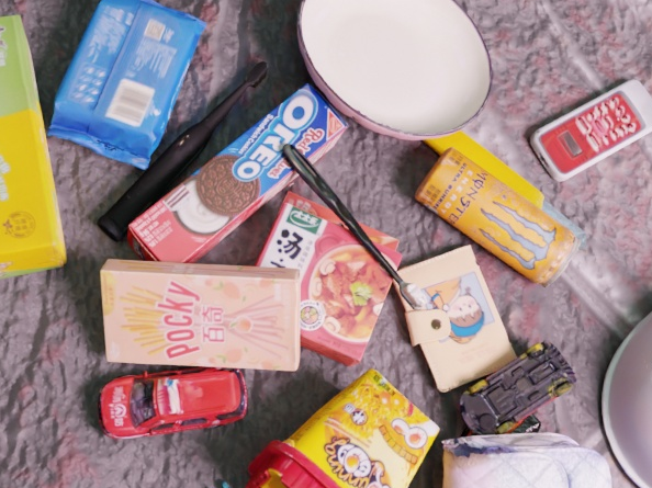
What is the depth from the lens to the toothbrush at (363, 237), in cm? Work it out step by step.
Opposite edges: (282, 146), (425, 308)
True span across the view ≈ 18.2 cm
Apparent span = sqrt((425 - 282)^2 + (308 - 146)^2) = 216 px
Focal length ≈ 1010 px
Depth = focal length * true span / apparent span = 1010 * 18.2 / 216 = 85.1 cm
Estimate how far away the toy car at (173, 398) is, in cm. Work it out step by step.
Opposite edges: (100, 409), (247, 393)
True span across the view ≈ 12.0 cm
Apparent span = sqrt((247 - 100)^2 + (409 - 393)^2) = 148 px
Depth = focal length * true span / apparent span = 1010 * 12.0 / 148 = 81.9 cm
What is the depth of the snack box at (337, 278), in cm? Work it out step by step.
Opposite edges: (369, 225), (315, 351)
True span across the view ≈ 11.8 cm
Apparent span = sqrt((369 - 315)^2 + (351 - 225)^2) = 137 px
Depth = focal length * true span / apparent span = 1010 * 11.8 / 137 = 87.0 cm
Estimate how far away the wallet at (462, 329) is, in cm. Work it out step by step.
Opposite edges: (425, 259), (475, 380)
True span across the view ≈ 11.6 cm
Apparent span = sqrt((475 - 425)^2 + (380 - 259)^2) = 131 px
Depth = focal length * true span / apparent span = 1010 * 11.6 / 131 = 89.4 cm
